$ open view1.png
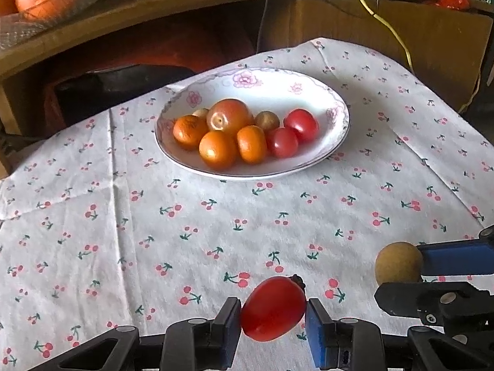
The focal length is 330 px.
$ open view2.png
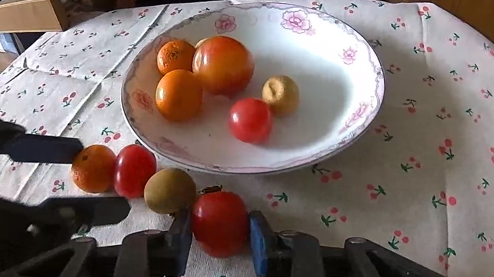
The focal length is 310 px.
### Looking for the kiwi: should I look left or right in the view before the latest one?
Right.

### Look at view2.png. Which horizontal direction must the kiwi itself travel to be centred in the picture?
Right.

